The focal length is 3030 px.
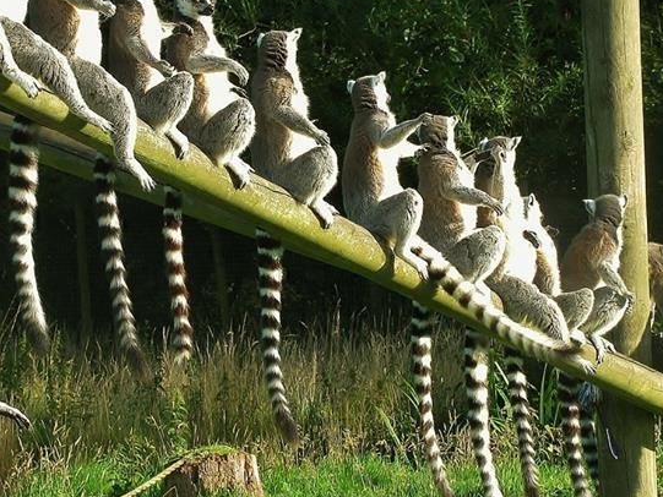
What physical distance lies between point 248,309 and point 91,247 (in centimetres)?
194

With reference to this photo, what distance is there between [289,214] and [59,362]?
16.6 metres

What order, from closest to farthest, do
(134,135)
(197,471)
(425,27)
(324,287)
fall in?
(134,135)
(197,471)
(425,27)
(324,287)

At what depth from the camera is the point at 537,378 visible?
82.8 ft

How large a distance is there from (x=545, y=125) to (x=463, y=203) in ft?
57.1

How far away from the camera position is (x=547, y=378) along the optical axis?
24.6 m

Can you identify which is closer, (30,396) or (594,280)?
(594,280)

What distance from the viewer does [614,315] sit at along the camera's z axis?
1057 centimetres

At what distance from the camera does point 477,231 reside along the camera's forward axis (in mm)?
10452

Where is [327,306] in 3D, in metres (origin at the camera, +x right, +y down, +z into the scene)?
(-0.04, 0.60, 31.32)

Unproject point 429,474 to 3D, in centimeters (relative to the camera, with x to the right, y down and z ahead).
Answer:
(69, 160, 2149)

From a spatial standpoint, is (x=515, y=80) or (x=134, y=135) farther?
(x=515, y=80)

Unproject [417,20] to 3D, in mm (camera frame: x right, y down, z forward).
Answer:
(718, -1912, 25346)

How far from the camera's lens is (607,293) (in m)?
10.6

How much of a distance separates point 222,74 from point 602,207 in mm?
1575

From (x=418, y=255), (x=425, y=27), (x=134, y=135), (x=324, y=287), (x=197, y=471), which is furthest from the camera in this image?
(x=324, y=287)

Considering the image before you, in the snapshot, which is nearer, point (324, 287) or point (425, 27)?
point (425, 27)

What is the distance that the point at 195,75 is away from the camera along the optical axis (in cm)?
1045

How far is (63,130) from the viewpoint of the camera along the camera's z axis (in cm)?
816

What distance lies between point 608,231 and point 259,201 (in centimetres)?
176

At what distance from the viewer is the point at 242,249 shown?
32.3 m

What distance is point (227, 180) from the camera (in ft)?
28.5

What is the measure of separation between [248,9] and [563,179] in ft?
12.8
